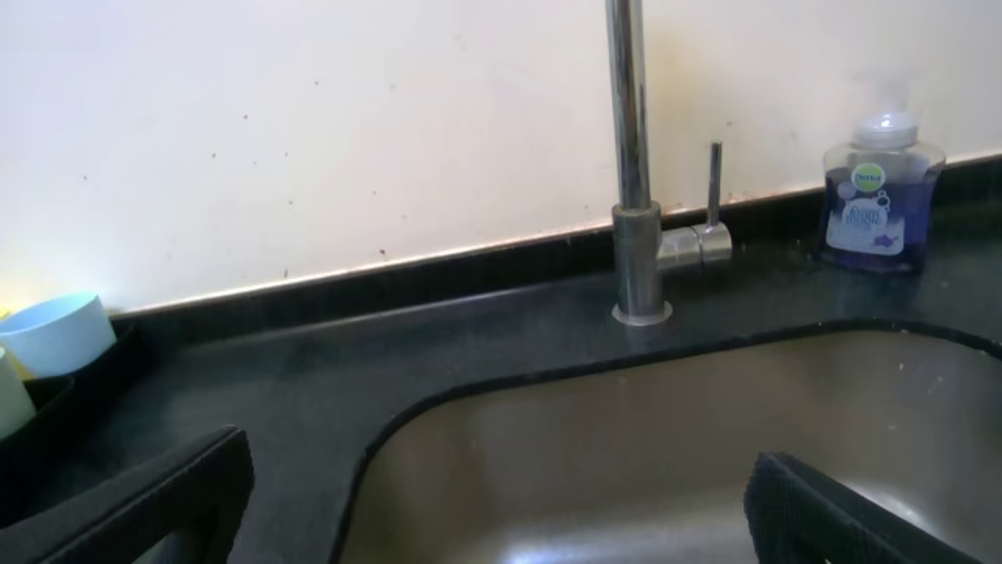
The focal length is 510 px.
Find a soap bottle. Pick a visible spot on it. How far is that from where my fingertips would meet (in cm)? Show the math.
Where the fingertips would meet: pixel (500, 444), depth ≈ 9.9 cm
Soap bottle: pixel (882, 166), depth ≈ 40.8 cm
Ahead = object depth - fingertip depth = 40.8 - 9.9 = 30.9 cm
Right of the fingertips ≈ 30.7 cm
Down from the fingertips ≈ -12.7 cm
Distance = sqrt(ahead^2 + right^2 + down^2) = sqrt(30.9^2 + 30.7^2 + (-12.7)^2) = 45.4 cm
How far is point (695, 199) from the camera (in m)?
0.512
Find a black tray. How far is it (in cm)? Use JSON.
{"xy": [74, 397], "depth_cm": 41.9}
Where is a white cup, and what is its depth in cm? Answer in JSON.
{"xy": [57, 334], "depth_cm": 42.9}
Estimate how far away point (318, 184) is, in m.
0.481
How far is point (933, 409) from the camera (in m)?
0.366
